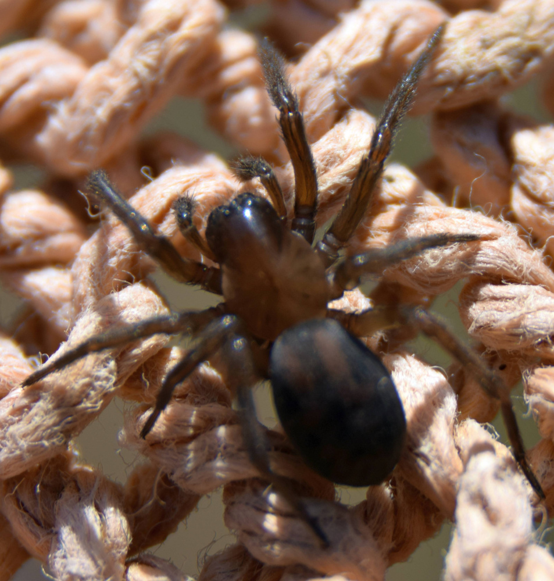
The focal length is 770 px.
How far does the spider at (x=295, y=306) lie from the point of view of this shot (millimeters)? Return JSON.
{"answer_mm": 31}
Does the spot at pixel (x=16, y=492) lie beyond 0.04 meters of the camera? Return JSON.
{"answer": false}
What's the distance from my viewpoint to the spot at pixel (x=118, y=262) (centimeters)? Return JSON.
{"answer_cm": 3.0}
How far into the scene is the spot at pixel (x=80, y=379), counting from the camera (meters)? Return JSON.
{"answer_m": 0.027}
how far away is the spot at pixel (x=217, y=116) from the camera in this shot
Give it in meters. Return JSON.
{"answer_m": 0.034}
